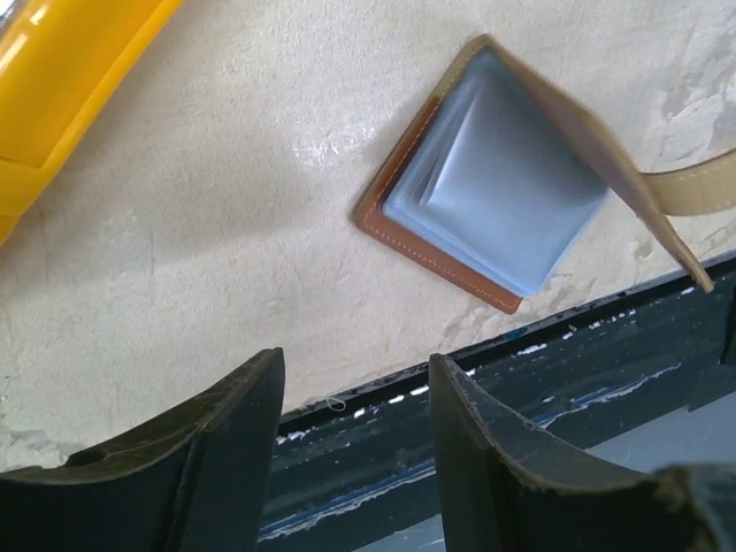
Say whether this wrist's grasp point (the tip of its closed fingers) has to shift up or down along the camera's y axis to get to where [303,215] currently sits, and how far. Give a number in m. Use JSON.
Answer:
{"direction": "up", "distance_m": 0.048}

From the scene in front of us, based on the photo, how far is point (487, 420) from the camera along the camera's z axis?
3.60 inches

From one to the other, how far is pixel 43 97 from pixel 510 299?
20.6cm

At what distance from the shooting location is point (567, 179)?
22.3 centimetres

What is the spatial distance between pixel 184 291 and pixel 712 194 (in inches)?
7.20

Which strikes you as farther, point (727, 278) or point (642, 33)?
point (727, 278)

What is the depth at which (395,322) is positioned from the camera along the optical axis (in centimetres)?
23.2

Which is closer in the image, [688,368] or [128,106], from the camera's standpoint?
[128,106]

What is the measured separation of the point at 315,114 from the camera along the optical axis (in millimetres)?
173

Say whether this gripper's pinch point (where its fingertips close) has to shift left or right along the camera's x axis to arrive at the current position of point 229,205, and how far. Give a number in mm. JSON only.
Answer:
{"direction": "left", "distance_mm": 46}

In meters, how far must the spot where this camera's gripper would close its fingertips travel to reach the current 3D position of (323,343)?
0.08

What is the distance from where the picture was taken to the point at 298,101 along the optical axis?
6.64 inches

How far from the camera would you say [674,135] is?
0.774 ft

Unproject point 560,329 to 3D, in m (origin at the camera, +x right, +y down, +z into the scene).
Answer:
(0.109, 0.030, 0.276)

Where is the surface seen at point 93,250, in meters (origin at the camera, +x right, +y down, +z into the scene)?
(-0.093, -0.009, 0.170)

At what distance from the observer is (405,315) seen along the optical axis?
23.2 centimetres

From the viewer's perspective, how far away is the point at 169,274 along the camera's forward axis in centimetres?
18.3

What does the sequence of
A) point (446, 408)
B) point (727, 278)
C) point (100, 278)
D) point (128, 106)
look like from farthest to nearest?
point (727, 278) > point (100, 278) > point (128, 106) > point (446, 408)

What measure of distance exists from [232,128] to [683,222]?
24.7 cm

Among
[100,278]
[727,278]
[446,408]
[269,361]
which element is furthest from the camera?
[727,278]

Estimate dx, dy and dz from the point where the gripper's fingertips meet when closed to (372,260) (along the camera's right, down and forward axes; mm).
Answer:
(6, -32, 63)

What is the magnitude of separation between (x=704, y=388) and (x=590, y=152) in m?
0.26

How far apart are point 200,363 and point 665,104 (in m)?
0.24

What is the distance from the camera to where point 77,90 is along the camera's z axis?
0.372ft

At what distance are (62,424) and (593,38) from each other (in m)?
0.26

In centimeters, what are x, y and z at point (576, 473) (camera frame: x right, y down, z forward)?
(2.7, 2.5, 6.2)

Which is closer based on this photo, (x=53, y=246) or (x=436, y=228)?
(x=53, y=246)
